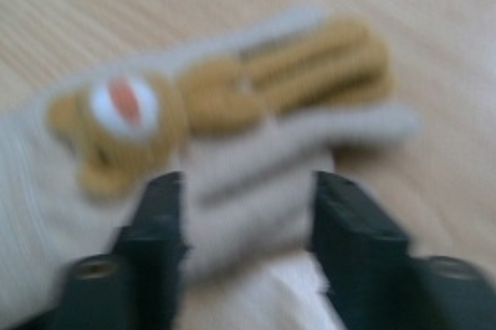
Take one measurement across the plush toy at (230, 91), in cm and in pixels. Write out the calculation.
Actual size ≈ 15.0 cm
Endpoints: (76, 149), (375, 38)
Size in the image = sqrt((375 - 76)^2 + (149 - 38)^2) = 319 px
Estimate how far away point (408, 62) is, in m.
0.192
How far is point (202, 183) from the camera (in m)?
0.161
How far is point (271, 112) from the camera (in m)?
0.173
